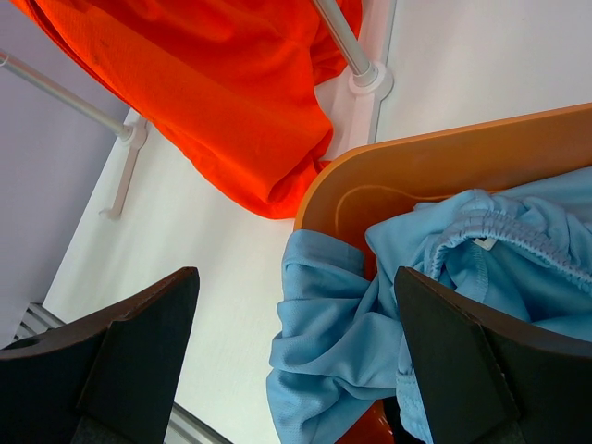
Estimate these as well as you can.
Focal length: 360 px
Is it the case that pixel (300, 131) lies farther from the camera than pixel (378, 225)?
yes
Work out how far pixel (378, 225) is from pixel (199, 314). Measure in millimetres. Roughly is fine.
334 mm
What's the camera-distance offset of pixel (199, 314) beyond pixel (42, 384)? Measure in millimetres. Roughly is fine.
488 mm
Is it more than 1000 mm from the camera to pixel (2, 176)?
no
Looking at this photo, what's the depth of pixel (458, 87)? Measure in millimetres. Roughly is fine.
461 mm
